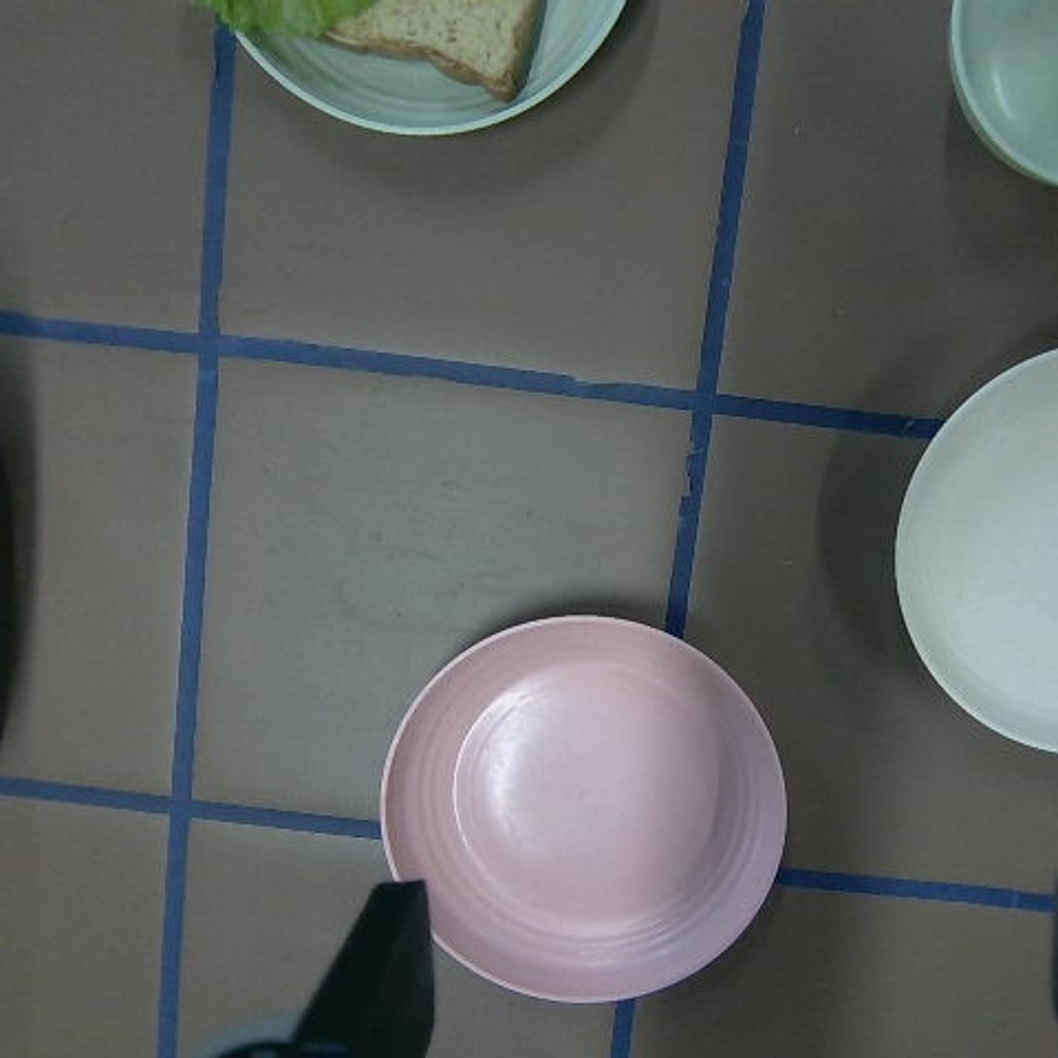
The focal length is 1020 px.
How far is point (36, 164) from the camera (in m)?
0.486
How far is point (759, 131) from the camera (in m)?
0.485
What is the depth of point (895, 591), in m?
0.519
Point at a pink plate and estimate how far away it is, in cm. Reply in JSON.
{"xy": [585, 803], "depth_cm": 53.3}
